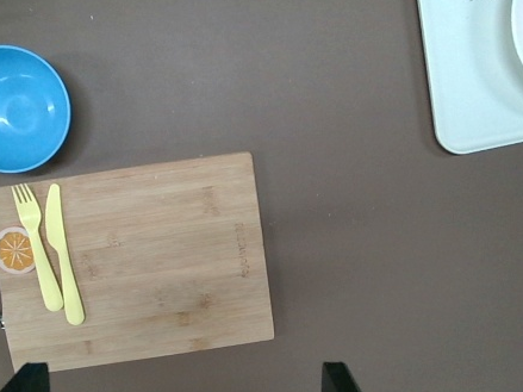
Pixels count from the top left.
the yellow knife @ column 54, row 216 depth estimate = 54.8 cm
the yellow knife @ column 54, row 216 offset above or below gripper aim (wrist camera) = 0.7 cm up
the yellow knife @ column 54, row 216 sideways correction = 18.3 cm to the left
